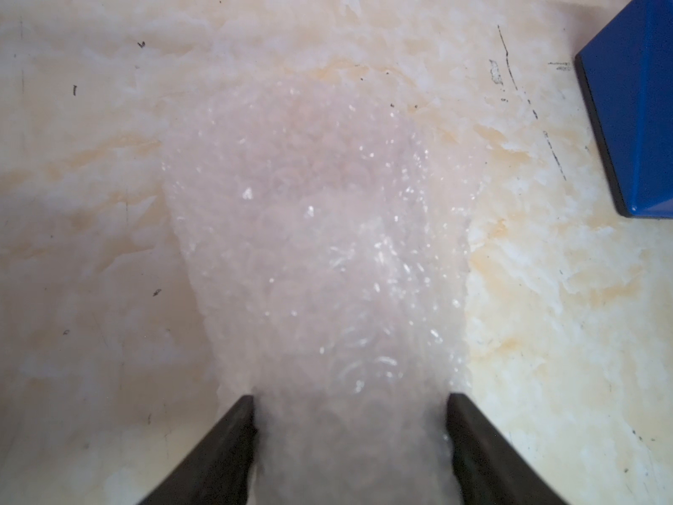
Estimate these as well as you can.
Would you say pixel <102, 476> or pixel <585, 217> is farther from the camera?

Pixel <585, 217>

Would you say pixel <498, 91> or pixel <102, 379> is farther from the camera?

Pixel <498, 91>

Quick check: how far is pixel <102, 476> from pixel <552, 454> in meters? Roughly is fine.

0.24 metres

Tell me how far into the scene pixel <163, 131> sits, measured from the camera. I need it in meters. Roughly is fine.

0.17 metres

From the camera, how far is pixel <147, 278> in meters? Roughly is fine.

0.15 metres

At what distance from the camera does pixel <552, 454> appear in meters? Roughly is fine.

0.16 metres

